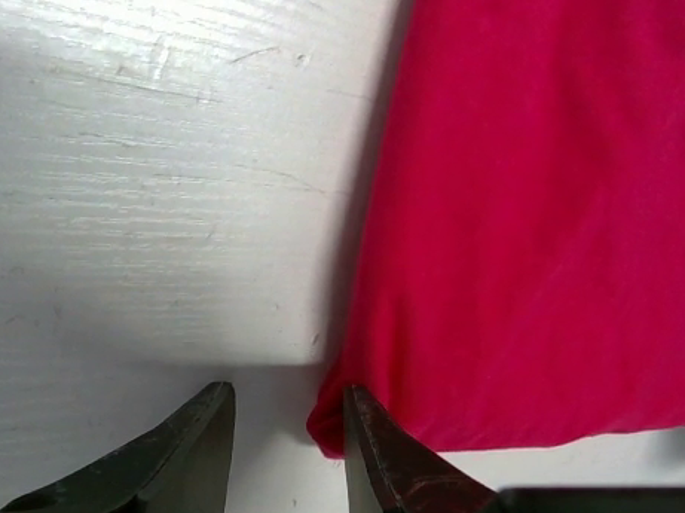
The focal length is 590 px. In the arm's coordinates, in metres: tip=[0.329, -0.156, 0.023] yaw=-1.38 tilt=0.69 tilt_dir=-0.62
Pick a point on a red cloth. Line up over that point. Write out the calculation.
Red cloth: at (577, 266)
Where the gripper would land: (269, 383)
Gap right in the image ≈ 0.096 m
Gap up in the image ≈ 0.021 m
Image right, in the arm's axes = (cos(yaw), sin(yaw)) = (cos(-1.38), sin(-1.38)) = (0.190, -0.982)
Image up, in the arm's axes = (-sin(yaw), cos(yaw)) = (0.982, 0.190)
Move = gap right · image right + gap up · image up = 0.096 · (0.190, -0.982) + 0.021 · (0.982, 0.190) = (0.039, -0.090) m
New position = tip + move = (0.329, -0.156) + (0.039, -0.090) = (0.368, -0.246) m
Length of the move = √(0.039² + (-0.090)²) = 0.098 m
Lined up before the move (within 0.02 m)? 0.098 ≥ 0.02, so no
